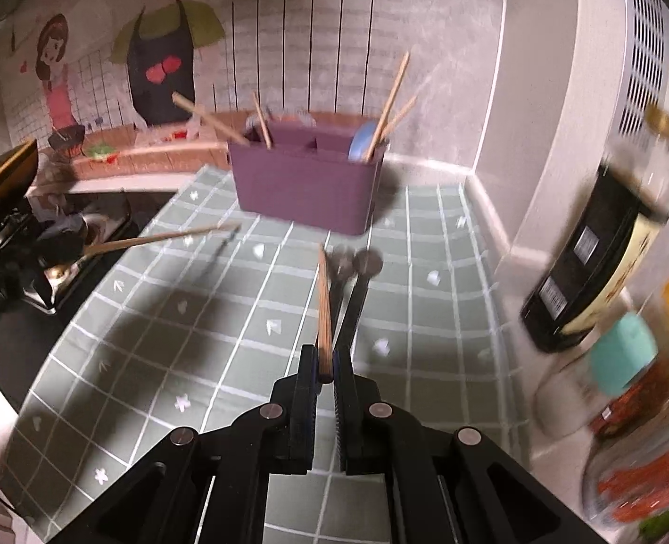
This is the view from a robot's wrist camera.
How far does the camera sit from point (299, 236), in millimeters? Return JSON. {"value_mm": 348}
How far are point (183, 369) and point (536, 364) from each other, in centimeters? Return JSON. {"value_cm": 33.3}
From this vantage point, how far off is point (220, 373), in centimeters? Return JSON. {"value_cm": 21.4}
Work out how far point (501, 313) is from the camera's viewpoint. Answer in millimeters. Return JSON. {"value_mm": 248}
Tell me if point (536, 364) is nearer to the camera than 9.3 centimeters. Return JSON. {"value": false}
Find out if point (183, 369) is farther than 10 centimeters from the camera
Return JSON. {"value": true}
